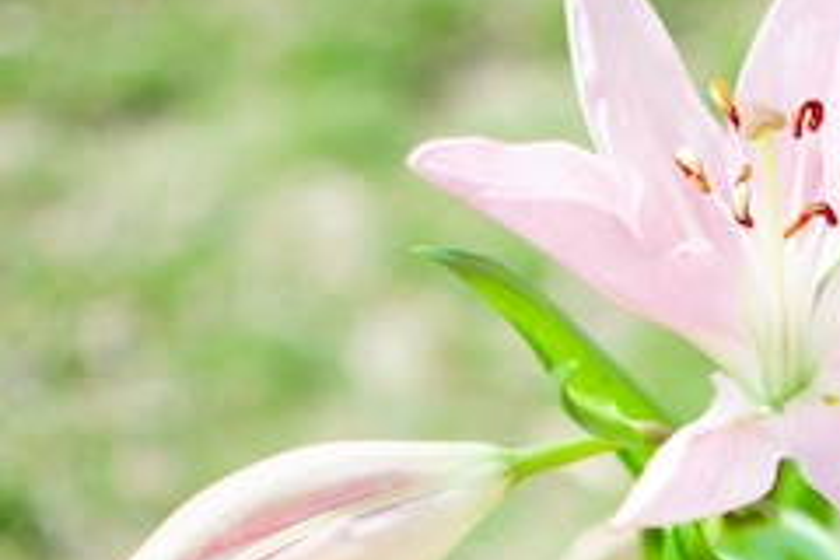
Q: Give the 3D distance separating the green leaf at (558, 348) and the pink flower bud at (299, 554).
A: I'd say 89 millimetres.
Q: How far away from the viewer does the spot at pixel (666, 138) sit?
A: The camera is 670 millimetres from the spot at pixel (666, 138).
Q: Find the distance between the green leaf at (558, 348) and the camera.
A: Estimated at 701 millimetres.
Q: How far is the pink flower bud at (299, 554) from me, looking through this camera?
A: It's about 630 millimetres away.
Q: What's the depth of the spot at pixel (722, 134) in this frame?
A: It's 680 millimetres away.
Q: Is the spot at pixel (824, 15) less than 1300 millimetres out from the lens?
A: yes
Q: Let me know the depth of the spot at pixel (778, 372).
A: I'd say 673 millimetres.
